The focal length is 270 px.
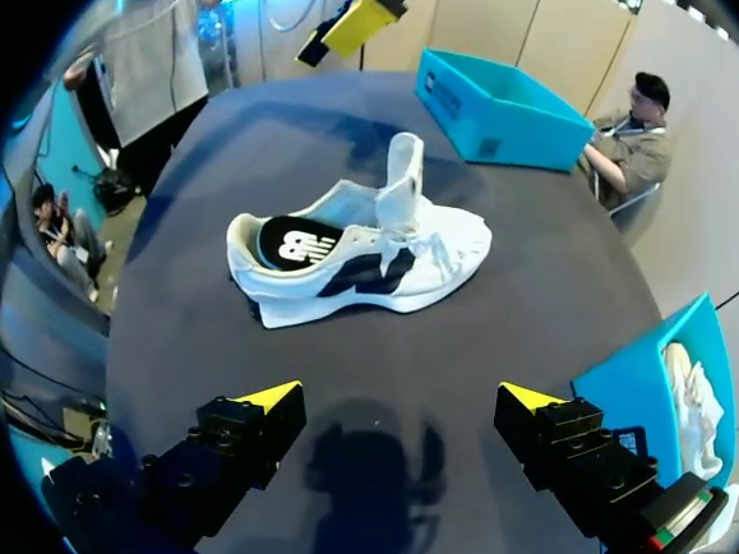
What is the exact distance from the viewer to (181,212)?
1.241 feet

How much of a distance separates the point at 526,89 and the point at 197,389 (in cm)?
94.5

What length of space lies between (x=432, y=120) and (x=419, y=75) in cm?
17.9

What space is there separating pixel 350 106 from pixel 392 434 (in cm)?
65.2

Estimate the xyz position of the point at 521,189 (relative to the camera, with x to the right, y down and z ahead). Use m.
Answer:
(0.274, -0.166, 0.419)

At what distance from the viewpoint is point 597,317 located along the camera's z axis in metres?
0.293

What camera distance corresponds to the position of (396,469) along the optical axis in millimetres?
213

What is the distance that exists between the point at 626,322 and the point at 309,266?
484 mm

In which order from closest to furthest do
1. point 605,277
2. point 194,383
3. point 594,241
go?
point 194,383 < point 605,277 < point 594,241

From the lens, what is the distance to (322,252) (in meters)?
0.258

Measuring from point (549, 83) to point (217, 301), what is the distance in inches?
109.36

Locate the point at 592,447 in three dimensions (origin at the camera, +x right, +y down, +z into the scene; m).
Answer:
(0.059, 0.046, 0.042)

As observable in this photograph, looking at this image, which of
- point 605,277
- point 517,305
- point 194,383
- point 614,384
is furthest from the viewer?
point 605,277

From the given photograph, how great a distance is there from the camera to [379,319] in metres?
0.292

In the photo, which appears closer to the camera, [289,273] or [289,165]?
[289,273]

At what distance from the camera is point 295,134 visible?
48.2cm

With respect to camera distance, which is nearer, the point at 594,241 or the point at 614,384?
the point at 614,384

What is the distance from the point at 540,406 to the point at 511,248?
1.084 feet

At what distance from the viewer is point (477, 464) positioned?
21.1 centimetres

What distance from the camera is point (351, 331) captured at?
0.286 meters

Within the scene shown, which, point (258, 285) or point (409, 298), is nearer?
point (258, 285)

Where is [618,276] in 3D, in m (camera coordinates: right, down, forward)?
(0.448, -0.008, 0.333)

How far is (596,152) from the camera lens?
0.793 meters
